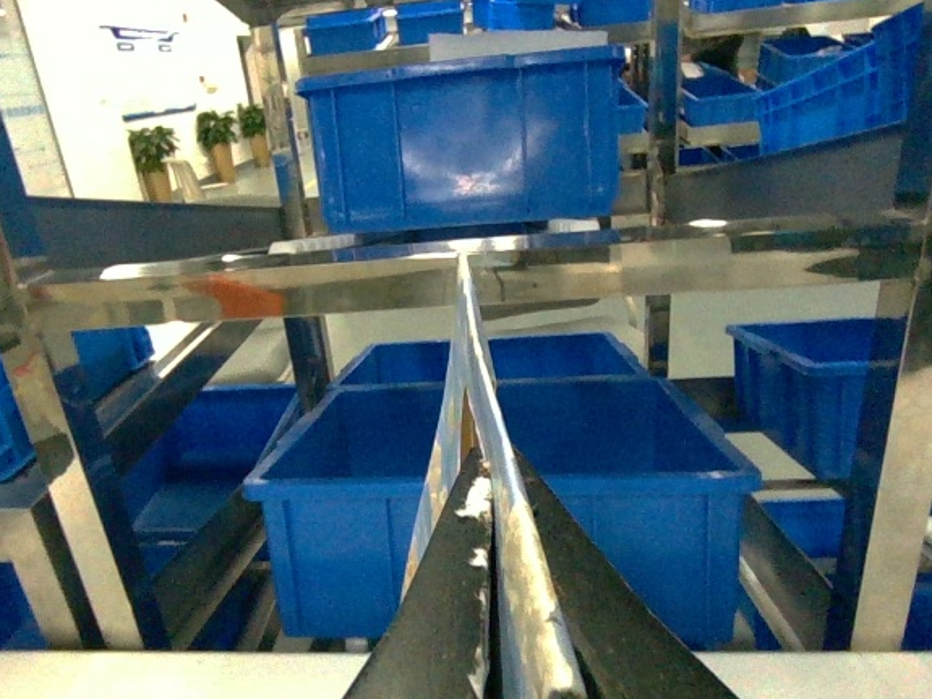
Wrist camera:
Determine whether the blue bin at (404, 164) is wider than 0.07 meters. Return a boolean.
true
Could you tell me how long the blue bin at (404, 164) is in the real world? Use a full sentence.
Physically, the blue bin at (404, 164) is about 0.326 meters in length.
